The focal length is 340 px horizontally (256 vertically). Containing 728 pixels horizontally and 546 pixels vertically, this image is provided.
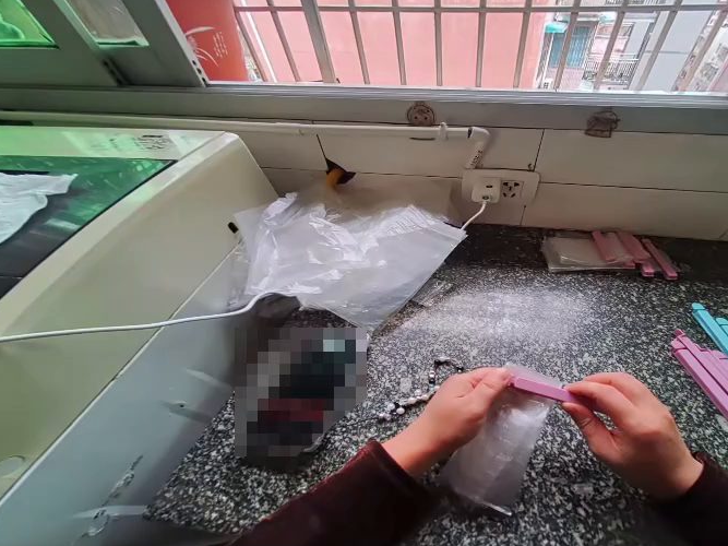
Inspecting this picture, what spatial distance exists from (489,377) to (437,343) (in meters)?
0.143

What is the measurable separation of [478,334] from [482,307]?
0.184ft

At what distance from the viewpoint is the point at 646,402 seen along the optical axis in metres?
0.202

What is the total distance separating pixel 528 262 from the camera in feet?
1.652

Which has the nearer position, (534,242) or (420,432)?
(420,432)

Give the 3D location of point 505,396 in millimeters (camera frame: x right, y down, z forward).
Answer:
(121, 142, 266)

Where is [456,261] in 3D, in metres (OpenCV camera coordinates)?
(0.148, -0.026, 0.536)

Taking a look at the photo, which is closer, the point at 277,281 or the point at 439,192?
the point at 277,281

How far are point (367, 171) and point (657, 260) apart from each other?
0.500m

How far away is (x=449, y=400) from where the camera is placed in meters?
0.252

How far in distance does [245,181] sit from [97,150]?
0.459 feet

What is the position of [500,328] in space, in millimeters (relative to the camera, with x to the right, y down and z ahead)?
(171, 92, 403)

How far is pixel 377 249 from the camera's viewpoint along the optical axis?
0.475 metres

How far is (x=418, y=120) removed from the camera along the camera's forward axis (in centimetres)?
50.5

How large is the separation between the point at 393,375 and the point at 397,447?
132mm

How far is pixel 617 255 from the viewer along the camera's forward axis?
45.0 cm

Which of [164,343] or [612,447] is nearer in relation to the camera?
[612,447]

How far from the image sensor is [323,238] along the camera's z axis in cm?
47.4

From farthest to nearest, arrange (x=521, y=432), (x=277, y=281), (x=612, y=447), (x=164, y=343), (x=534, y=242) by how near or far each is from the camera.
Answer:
(x=534, y=242) > (x=277, y=281) > (x=164, y=343) > (x=521, y=432) > (x=612, y=447)

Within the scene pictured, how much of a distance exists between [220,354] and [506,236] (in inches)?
18.98

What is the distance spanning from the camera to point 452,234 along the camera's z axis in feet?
1.536

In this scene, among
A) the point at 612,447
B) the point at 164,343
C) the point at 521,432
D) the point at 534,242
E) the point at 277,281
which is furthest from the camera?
the point at 534,242

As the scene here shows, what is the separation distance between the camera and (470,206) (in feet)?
1.745
